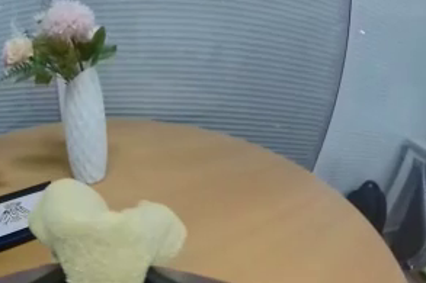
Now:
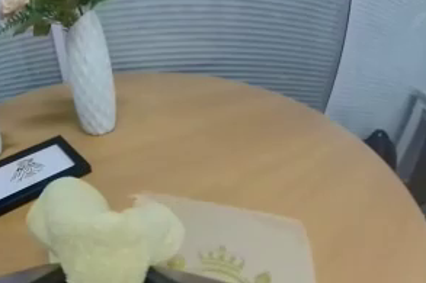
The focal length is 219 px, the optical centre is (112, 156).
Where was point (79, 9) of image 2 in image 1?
[80, 64]
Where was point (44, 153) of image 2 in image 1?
[32, 197]
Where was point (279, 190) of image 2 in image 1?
[258, 255]
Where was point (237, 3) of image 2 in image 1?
[234, 59]
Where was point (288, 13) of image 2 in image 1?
[283, 69]
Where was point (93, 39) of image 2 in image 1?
[90, 94]
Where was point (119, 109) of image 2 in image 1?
[110, 161]
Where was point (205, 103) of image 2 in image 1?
[195, 158]
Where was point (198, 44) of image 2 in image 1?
[194, 96]
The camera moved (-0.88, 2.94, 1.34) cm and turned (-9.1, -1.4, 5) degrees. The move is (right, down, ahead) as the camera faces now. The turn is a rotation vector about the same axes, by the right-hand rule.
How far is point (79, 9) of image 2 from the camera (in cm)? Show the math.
In image 1: (80, 64)
Lens distortion: too large to triangulate
Depth ≈ 27.6 cm
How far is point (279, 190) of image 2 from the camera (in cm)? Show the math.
In image 1: (258, 255)
Lens distortion: too large to triangulate
Depth ≈ 24.0 cm
